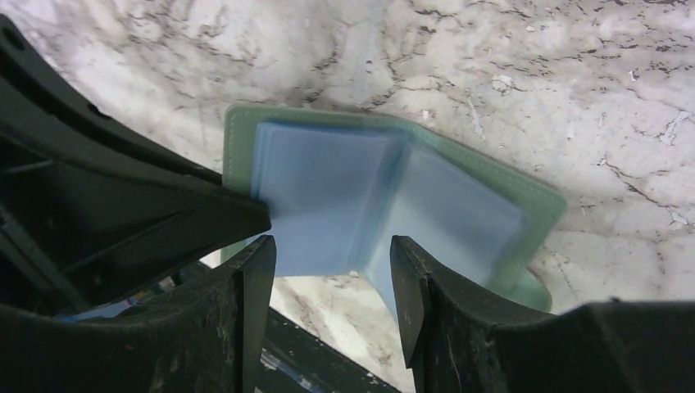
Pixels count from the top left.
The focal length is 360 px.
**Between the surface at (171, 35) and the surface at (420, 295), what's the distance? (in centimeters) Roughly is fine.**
24 cm

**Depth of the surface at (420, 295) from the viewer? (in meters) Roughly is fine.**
0.09 m

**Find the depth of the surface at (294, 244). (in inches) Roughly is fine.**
8 in

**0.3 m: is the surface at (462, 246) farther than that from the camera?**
nope

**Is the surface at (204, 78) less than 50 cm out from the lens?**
yep

